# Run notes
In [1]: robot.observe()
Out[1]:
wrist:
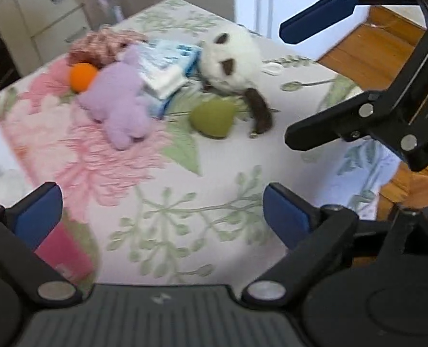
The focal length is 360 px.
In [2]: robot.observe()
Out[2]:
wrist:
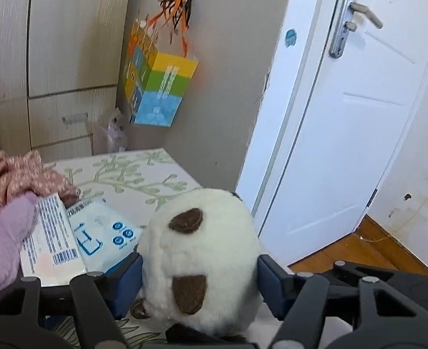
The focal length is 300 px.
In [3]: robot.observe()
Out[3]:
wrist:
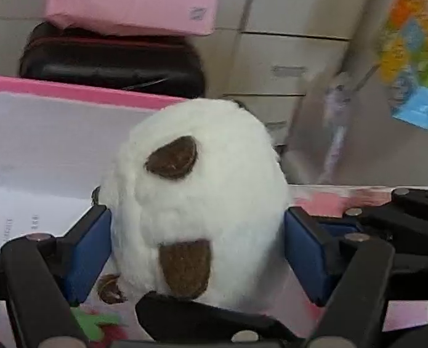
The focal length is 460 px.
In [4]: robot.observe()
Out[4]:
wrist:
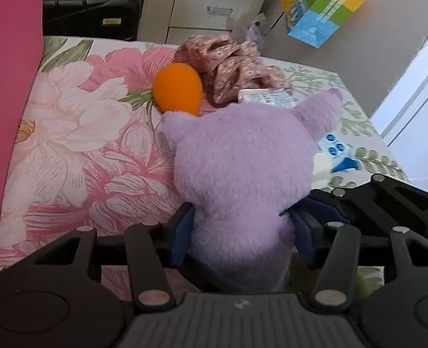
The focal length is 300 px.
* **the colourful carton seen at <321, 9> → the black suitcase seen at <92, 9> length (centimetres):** 55.4
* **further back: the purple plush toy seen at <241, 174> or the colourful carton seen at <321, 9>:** colourful carton
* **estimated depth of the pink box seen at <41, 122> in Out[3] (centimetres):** 30.6
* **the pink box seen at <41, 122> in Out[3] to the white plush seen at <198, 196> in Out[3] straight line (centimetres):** 20.9
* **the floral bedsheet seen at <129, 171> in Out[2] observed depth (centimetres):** 34.0
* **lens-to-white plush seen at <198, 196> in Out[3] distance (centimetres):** 13.7
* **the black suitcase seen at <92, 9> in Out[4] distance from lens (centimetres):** 60.2
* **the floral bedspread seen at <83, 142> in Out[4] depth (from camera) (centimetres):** 20.3
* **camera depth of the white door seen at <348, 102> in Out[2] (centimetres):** 76.8
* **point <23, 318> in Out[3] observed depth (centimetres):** 6.9
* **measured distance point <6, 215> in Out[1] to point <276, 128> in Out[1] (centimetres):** 34.0
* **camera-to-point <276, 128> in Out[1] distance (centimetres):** 40.5
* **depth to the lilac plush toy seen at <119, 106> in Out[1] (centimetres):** 37.7
